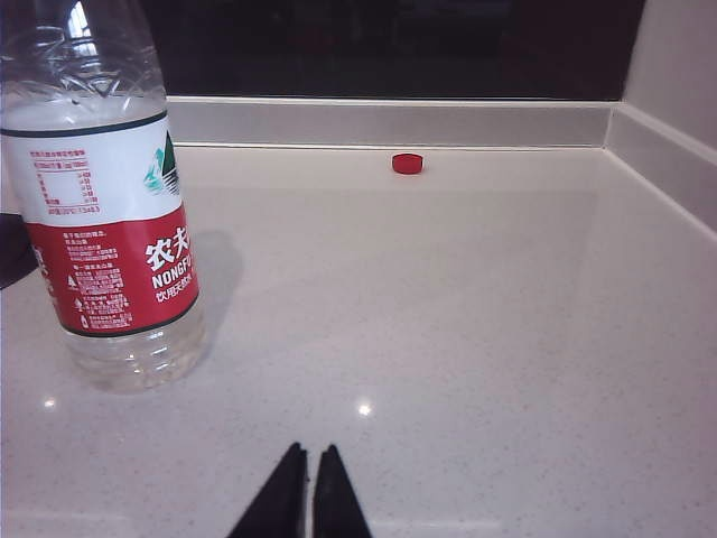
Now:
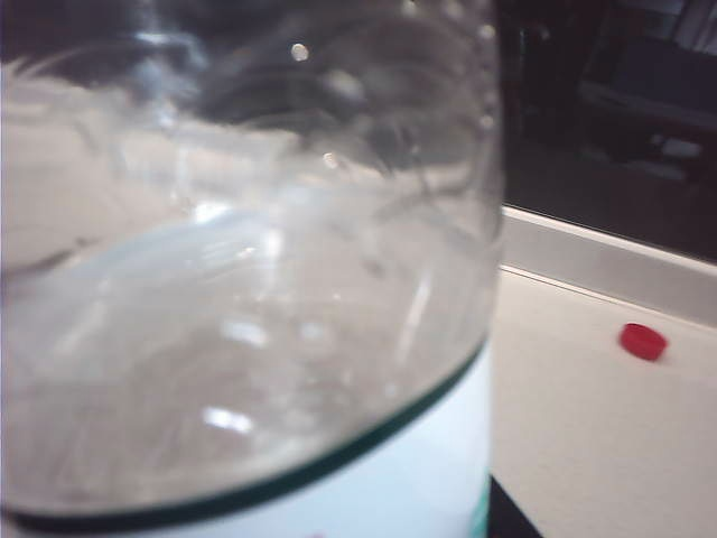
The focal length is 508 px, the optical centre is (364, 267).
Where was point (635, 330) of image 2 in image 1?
[401, 157]
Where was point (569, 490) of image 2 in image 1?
[331, 243]
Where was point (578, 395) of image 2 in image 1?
[352, 201]
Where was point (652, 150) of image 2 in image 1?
[382, 24]
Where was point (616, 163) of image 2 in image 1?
[362, 41]
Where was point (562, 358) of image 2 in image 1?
[347, 186]
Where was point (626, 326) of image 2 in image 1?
[395, 156]
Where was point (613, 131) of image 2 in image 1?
[350, 17]
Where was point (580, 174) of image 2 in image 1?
[341, 56]
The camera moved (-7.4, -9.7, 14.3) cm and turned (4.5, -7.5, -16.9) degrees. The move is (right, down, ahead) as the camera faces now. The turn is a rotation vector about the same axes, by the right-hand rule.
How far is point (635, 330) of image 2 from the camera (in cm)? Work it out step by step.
Same point in image 1: (401, 157)
Lens distortion: small
Without the rotation = (401, 157) rotated by (-4.5, 7.5, 16.9) degrees = (492, 221)
Shift in x = 492 - 635 = -143 px
Pixels from centre = 492 - 364 = 128 px
Depth = (focal length × move right - pixels from centre × move ahead) / shift = (508 × (-7.4) - 128 × 14.3) / (-143) = (-3759.2 - 1830.4) / (-143) = -5589.6 / (-143) = 39.1 cm
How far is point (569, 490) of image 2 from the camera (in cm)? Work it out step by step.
Same point in image 1: (331, 243)
Lens distortion: small
Without the rotation = (331, 243) rotated by (-4.5, 7.5, 16.9) degrees = (399, 284)
Shift in y = 284 - 490 = -206 px
Pixels from centre = 284 - 267 = 17 px
Depth = (focal length × move down - pixels from centre × move ahead) / shift = (508 × (-9.7) - 17 × 14.3) / (-206) = (-4927.6 - 243.1) / (-206) = -5170.7 / (-206) = 25.1 cm
